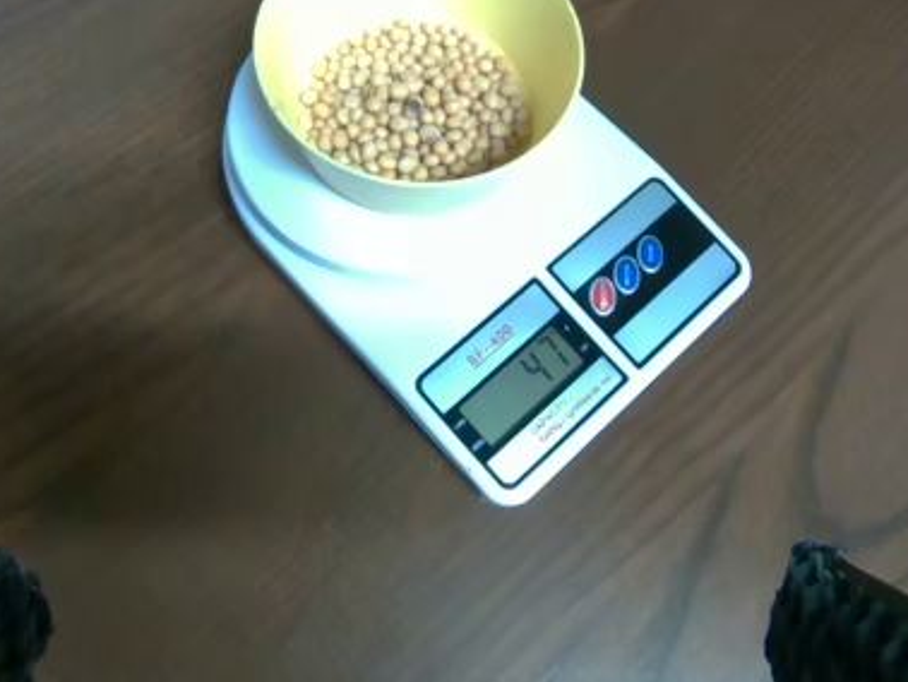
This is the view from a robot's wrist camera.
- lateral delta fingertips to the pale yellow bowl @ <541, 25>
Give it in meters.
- Right: 0.049 meters
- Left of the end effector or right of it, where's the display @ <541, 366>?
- Right
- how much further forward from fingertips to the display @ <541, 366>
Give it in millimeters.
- Approximately 198 millimeters
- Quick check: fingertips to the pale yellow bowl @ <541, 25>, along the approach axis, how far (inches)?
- Approximately 9.9 inches
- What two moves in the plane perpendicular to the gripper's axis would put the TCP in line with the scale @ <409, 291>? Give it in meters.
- Left: 0.002 meters / down: 0.051 meters
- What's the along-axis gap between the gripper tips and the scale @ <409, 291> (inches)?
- Approximately 8.4 inches
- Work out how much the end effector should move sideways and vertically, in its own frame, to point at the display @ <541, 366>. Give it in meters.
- Right: 0.050 meters / down: 0.076 meters
